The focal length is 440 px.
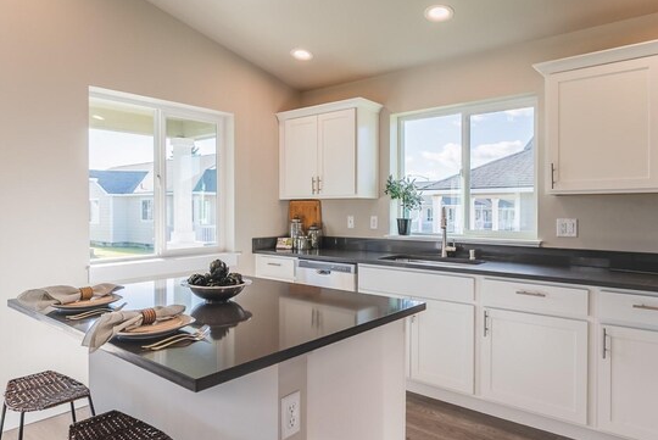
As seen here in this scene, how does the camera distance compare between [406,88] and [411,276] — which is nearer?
[411,276]

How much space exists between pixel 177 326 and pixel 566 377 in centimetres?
215

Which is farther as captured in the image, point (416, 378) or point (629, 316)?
point (416, 378)

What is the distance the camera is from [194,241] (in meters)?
3.78

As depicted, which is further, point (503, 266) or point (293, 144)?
point (293, 144)

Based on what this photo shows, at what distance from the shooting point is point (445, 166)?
3.61 meters

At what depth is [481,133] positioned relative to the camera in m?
3.42

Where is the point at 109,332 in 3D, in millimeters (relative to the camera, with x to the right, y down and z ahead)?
(-585, 298, 1187)

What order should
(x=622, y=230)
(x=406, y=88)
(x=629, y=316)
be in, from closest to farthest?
1. (x=629, y=316)
2. (x=622, y=230)
3. (x=406, y=88)

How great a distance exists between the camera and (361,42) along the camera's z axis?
336 cm

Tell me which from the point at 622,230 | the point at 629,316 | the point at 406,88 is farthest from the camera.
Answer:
the point at 406,88

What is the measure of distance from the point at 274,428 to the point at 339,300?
65 centimetres

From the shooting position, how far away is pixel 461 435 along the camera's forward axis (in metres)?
2.55

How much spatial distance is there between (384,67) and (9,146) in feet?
8.93

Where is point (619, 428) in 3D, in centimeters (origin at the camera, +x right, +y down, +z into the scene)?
(149, 107, 230)

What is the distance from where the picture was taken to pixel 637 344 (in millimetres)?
2228

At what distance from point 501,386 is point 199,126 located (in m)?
3.02

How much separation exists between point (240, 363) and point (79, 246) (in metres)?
2.37

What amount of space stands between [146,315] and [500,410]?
7.61 ft

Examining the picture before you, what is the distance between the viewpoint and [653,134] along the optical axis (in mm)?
2380

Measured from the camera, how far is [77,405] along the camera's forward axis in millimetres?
2857

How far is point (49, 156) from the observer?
110 inches

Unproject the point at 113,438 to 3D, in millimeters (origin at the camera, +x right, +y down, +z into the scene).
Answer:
(-675, 684, 1403)
